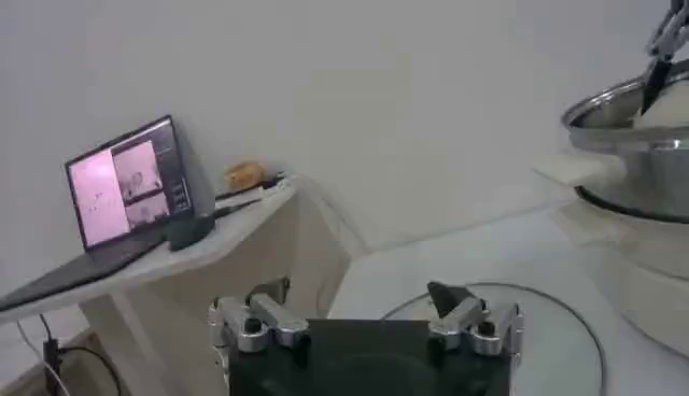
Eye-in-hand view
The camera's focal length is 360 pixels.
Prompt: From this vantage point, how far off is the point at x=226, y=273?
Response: It's roughly 0.892 metres from the lens.

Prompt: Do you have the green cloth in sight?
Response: No

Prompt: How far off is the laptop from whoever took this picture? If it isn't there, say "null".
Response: Roughly 0.840 metres.

